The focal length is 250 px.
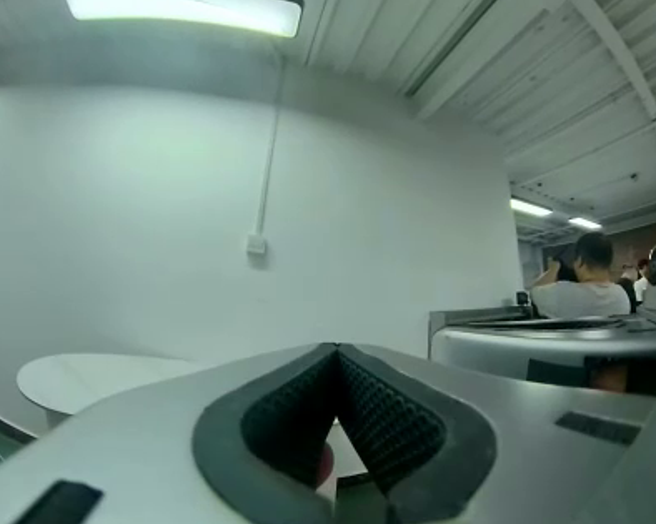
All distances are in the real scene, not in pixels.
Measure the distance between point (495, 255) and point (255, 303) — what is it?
173.4 cm

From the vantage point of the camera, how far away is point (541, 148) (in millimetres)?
2034

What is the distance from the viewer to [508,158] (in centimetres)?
232.7

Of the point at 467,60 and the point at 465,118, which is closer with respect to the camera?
the point at 467,60

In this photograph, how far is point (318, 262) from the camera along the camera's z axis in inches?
52.21

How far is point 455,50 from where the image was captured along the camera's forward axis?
45.08 inches

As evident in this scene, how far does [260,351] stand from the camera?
120.3cm

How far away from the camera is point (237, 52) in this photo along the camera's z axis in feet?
4.17

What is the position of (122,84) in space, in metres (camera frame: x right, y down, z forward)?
(-1.280, -1.033, 1.046)

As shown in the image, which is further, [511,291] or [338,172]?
[511,291]

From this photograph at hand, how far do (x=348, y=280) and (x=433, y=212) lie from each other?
0.77m

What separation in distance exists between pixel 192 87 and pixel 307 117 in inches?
29.04

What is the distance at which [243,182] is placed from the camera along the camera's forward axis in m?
1.24

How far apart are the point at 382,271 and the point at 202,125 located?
1323mm

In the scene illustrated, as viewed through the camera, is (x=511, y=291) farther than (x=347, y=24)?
Yes

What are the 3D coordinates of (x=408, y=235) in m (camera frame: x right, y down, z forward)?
(0.500, -0.158, 1.504)

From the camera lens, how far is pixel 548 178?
259.8 centimetres
